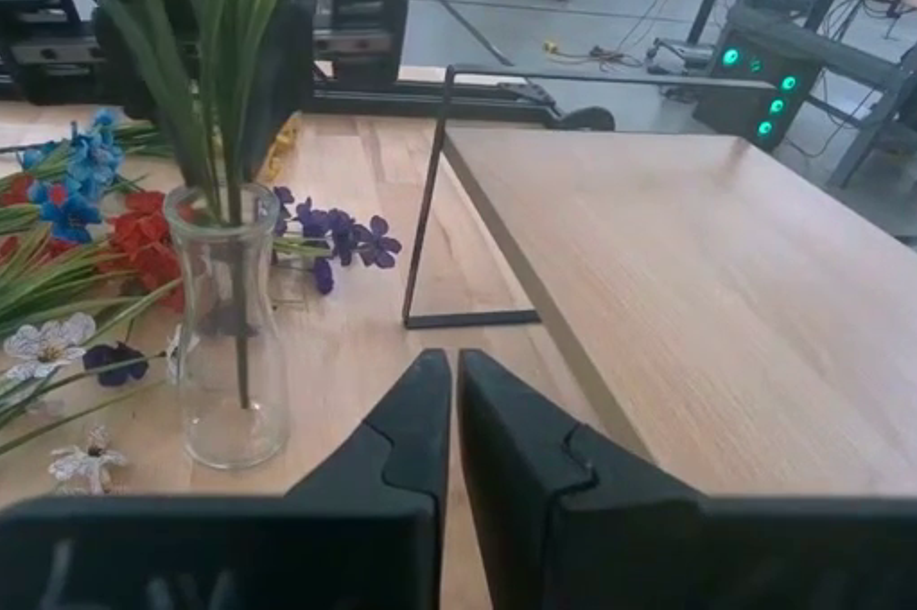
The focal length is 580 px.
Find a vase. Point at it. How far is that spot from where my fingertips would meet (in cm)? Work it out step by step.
Where the fingertips would meet: at (454, 382), depth ≈ 10.9 cm
Vase: at (228, 361), depth ≈ 27.4 cm
Forward = object depth − fingertip depth = 27.4 − 10.9 = 16.5 cm
Right of the fingertips ≈ -9.1 cm
Down from the fingertips ≈ 1.9 cm
Straight-line distance = √(forward² + right² + down²) = √(16.5² + (-9.1)² + 1.9²) = 18.9 cm
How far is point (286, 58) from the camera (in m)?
0.241
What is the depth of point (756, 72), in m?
3.162
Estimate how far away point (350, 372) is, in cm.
36.4
